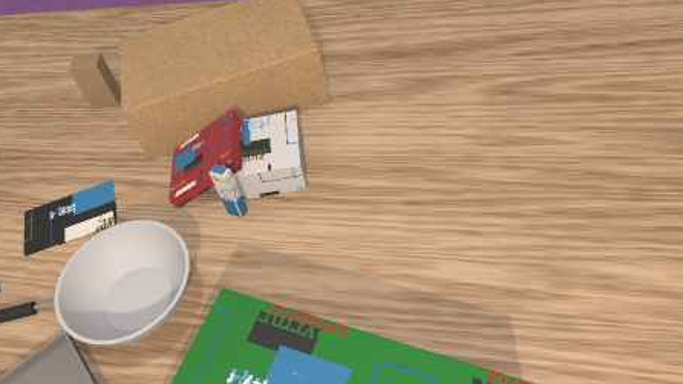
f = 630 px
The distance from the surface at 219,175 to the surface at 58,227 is 17 cm.
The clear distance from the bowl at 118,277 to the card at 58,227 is 4 cm.
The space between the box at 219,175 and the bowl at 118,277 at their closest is 5 cm.
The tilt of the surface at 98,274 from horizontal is 48°.
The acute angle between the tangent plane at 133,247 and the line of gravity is 37°.
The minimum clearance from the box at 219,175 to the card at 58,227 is 10 cm.
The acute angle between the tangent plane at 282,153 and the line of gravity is 90°.
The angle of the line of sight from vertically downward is 39°.
